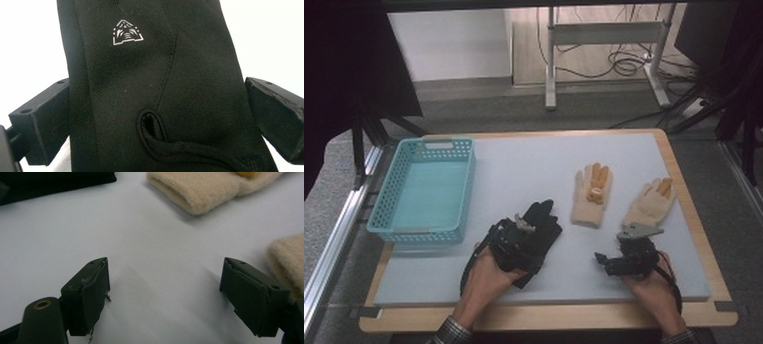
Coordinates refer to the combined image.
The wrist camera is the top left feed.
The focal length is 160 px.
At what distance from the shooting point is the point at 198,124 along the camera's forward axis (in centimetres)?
8.4

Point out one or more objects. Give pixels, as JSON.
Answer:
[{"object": "black glove", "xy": [143, 71]}]

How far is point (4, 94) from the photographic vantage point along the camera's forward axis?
4.14 inches

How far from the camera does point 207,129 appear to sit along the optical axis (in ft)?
0.274

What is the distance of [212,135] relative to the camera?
0.083 m
